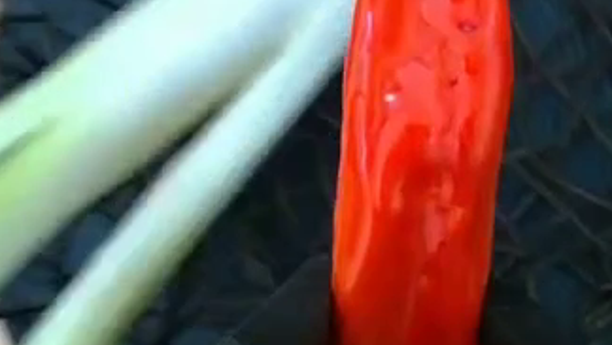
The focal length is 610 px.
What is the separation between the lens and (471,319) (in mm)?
81

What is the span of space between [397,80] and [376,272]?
1.01 inches

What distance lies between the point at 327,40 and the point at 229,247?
96 mm

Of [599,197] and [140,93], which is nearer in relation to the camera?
[140,93]

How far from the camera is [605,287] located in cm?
21.1

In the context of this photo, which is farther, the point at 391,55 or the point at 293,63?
the point at 293,63

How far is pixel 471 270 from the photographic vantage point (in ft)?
0.264

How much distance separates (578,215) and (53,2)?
256mm

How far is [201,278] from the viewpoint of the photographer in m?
0.256

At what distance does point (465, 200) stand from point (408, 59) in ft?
0.066

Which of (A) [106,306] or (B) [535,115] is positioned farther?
(B) [535,115]

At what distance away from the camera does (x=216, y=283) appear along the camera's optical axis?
9.97 inches

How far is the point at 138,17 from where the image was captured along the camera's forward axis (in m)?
0.193

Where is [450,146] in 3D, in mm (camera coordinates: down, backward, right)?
(-3, -79, 19)

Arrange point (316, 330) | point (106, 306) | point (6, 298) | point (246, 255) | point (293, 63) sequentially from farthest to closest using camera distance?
point (6, 298) → point (246, 255) → point (293, 63) → point (106, 306) → point (316, 330)

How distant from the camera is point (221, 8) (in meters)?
0.193

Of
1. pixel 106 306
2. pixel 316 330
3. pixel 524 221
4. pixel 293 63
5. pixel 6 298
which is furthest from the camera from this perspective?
pixel 6 298

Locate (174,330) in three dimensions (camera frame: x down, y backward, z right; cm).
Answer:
(6.7, -25.8, -5.5)

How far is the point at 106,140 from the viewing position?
0.161 metres

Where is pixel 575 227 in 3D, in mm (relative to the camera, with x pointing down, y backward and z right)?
(20, -219, 99)

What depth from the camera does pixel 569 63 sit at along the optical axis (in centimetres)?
23.3

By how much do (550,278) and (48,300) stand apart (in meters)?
0.212
